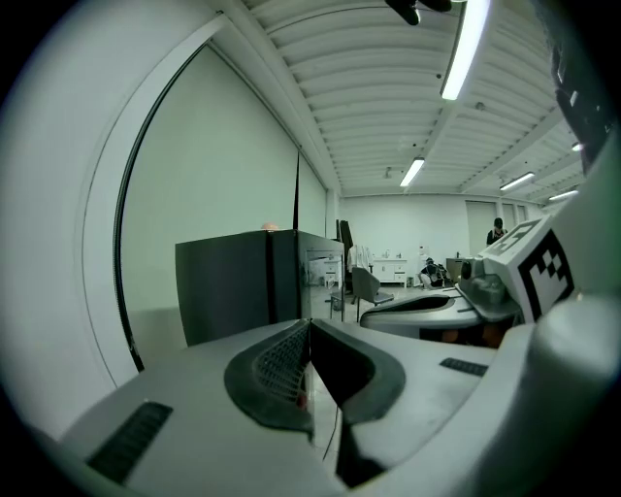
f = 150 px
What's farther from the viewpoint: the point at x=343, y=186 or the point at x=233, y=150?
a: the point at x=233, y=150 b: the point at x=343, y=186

b

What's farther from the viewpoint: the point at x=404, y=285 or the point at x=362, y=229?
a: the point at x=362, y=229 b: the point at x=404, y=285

a

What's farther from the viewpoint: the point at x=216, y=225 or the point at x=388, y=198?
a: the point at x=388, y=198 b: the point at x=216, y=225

a

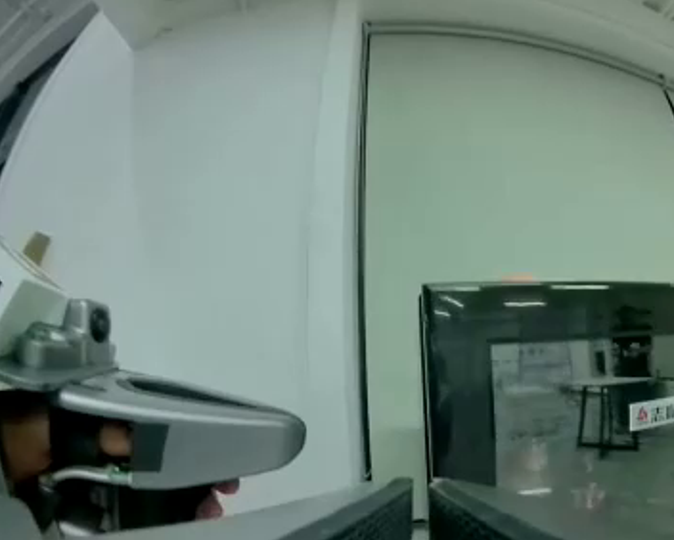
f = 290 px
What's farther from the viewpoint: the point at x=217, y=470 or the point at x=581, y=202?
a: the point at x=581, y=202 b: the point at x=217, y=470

a

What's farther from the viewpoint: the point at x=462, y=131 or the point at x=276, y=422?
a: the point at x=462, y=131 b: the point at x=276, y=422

a

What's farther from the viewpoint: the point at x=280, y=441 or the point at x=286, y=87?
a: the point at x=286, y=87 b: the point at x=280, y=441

a

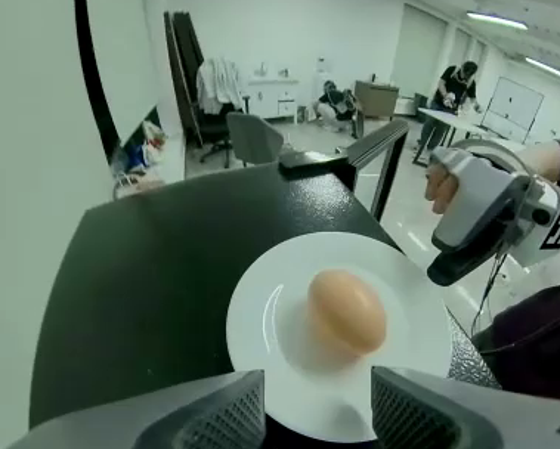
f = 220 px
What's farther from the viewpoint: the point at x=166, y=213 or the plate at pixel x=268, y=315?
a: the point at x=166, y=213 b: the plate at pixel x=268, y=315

a

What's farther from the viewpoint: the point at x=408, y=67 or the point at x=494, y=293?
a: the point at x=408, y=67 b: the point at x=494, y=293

a

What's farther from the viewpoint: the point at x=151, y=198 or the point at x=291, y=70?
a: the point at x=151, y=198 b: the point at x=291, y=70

b

